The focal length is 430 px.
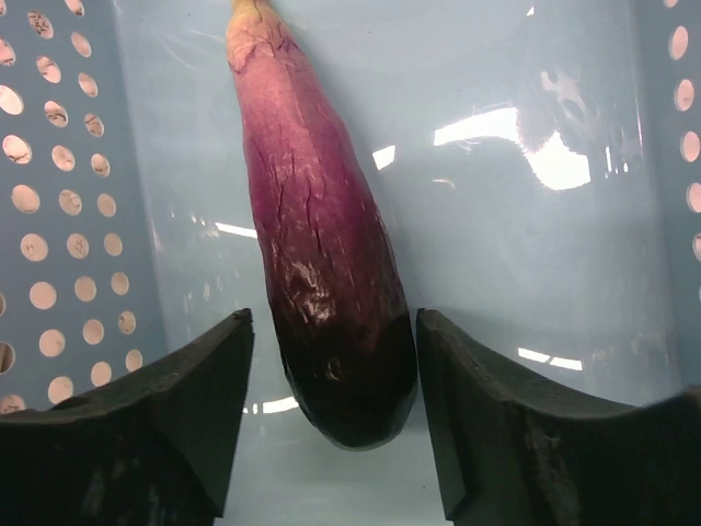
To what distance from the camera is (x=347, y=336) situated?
12.1 centimetres

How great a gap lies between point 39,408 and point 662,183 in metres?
0.205

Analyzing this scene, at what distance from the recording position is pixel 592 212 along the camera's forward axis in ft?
0.482

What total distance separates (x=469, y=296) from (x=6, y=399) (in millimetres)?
144

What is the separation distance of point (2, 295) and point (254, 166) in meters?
0.078

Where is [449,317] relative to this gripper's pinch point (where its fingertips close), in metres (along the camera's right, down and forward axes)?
(0.041, -0.001, 0.010)

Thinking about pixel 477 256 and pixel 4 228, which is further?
pixel 477 256

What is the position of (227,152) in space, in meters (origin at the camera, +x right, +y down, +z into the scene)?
(-0.051, -0.045, 0.172)

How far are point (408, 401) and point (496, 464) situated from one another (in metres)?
0.062

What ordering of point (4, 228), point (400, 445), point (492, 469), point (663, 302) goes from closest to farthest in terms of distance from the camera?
point (492, 469) < point (4, 228) < point (663, 302) < point (400, 445)

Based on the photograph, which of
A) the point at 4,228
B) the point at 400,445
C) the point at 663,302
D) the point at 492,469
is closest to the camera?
the point at 492,469

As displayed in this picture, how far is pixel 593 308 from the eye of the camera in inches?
5.85

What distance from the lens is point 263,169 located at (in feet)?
0.421

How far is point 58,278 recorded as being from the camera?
0.134 meters

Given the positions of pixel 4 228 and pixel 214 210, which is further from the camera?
pixel 214 210

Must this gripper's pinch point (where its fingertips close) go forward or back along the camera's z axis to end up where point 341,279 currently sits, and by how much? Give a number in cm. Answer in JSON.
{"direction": "back", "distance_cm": 2.8}

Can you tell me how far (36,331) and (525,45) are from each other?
0.182m

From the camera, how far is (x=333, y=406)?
4.90 inches

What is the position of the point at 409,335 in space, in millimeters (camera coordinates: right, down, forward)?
(17, 22, 134)

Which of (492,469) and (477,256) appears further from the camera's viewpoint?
(477,256)

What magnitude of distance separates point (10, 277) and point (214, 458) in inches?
3.05

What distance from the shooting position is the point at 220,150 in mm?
172

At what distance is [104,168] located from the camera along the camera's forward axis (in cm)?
15.8

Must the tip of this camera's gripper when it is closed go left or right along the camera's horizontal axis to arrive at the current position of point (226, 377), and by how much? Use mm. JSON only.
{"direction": "left", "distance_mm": 29}

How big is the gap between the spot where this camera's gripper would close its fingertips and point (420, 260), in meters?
0.039

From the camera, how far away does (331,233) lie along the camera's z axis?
12.2cm

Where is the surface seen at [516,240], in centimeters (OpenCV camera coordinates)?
(5.8, -0.9, 15.2)
